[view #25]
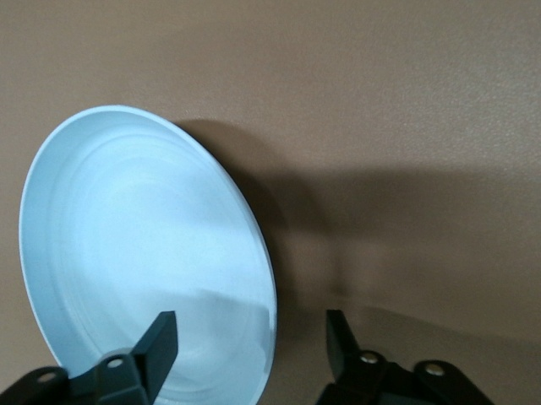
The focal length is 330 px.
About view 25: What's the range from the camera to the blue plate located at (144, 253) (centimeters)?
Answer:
21.1
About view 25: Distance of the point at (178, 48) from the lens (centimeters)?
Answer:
18.4
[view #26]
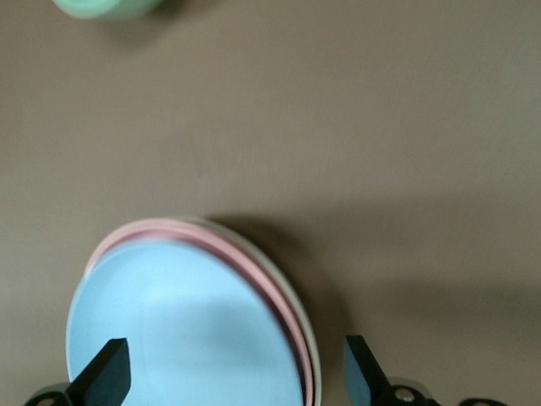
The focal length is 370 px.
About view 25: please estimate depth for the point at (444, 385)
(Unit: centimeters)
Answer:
9.4
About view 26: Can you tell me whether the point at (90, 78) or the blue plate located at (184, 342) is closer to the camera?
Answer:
blue plate located at (184, 342)
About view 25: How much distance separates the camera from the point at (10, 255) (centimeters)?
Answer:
28.9
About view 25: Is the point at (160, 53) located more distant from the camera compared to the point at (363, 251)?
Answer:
Yep.
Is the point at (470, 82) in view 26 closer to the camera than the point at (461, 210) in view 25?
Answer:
Nope.
